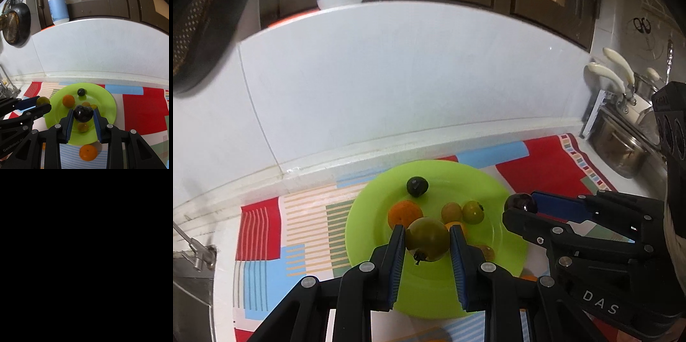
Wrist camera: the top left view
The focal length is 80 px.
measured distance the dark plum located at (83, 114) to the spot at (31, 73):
0.40m
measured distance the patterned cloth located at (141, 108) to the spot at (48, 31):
0.41m
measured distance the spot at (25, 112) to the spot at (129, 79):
0.31m
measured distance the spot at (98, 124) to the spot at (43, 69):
0.35m
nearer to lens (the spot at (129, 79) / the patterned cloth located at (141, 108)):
the patterned cloth located at (141, 108)
